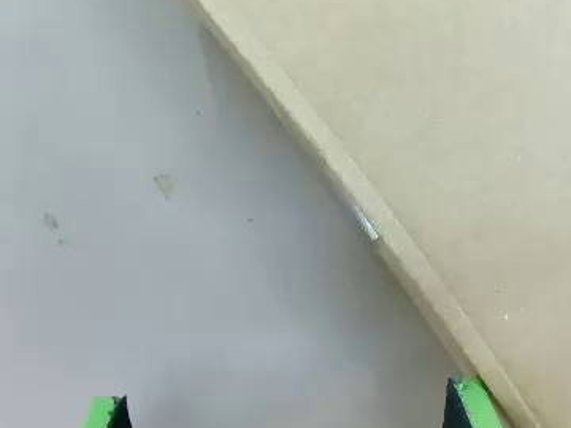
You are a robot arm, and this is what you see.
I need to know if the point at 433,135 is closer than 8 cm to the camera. nope
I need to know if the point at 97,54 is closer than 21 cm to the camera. nope
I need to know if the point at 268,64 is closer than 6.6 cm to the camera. nope
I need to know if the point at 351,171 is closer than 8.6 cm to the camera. nope
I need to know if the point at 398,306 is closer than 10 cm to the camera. nope
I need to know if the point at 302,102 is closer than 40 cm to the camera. yep
